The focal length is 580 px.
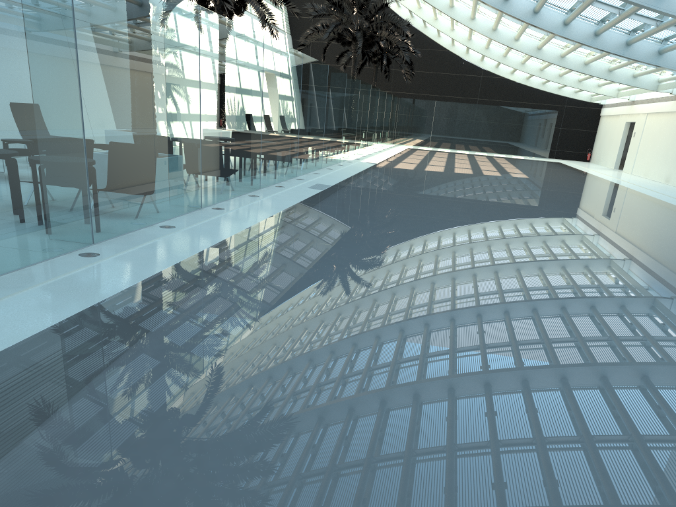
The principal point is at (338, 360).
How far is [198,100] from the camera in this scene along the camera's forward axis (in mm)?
8006

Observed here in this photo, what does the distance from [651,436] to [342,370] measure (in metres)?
1.85

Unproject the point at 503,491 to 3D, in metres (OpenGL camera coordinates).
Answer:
(0.76, -0.60, -2.64)

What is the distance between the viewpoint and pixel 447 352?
13.7 ft

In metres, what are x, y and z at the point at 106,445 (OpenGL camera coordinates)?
(-1.09, -0.40, -2.72)

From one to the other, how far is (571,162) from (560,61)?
463 inches

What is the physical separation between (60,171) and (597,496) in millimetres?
5256

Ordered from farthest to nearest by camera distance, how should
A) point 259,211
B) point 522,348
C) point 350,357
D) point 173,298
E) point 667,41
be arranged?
point 667,41
point 259,211
point 173,298
point 522,348
point 350,357

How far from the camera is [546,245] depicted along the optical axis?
27.6ft

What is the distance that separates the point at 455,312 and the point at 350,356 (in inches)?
59.8

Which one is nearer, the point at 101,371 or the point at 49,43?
the point at 101,371

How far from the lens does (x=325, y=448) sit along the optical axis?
285 centimetres

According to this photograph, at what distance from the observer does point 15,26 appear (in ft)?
15.1

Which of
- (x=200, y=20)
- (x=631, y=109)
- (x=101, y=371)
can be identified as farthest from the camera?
(x=631, y=109)

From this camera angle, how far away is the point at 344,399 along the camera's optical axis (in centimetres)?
336

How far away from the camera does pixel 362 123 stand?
2221 centimetres

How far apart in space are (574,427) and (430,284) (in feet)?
9.43

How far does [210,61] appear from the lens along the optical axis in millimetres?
8226

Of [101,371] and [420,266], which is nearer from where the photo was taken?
[101,371]

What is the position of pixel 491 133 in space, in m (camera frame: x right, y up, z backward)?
(9.15, 13.56, -34.30)

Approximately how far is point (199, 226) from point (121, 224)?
1215 millimetres

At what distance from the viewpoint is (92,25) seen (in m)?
5.53

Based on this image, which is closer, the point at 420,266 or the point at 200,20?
the point at 420,266
